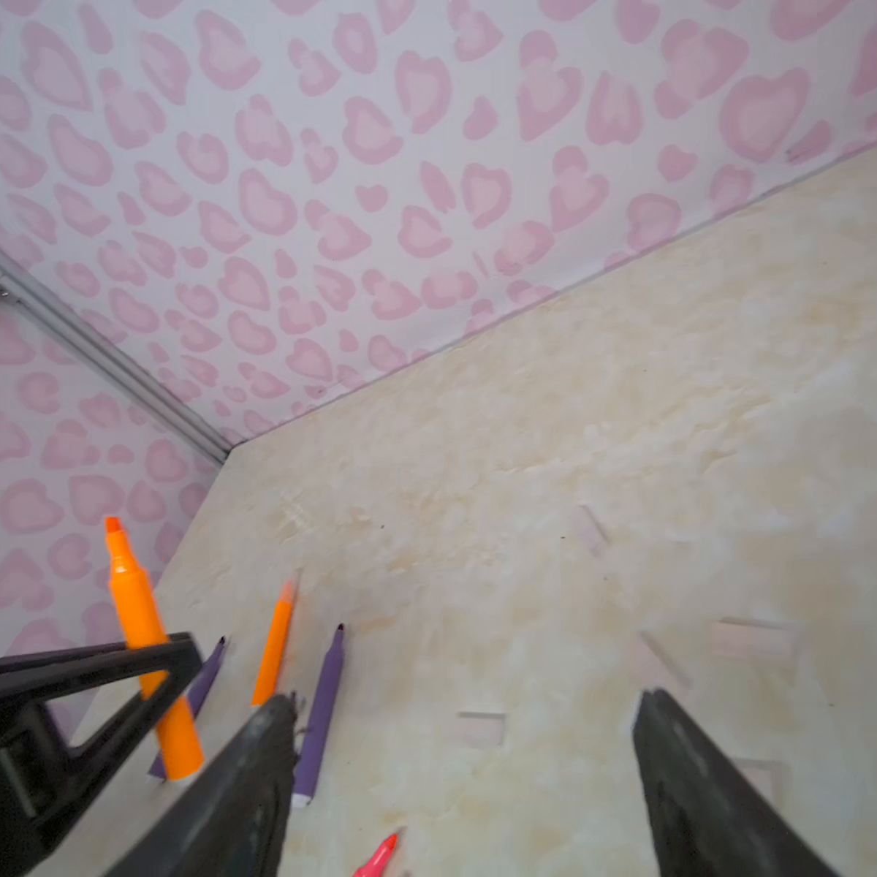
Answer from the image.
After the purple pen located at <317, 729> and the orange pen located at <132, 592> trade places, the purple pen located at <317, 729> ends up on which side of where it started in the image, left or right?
Left.
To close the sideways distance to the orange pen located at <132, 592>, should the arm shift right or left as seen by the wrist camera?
Left.
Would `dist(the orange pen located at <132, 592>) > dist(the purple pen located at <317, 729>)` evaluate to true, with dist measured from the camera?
No.
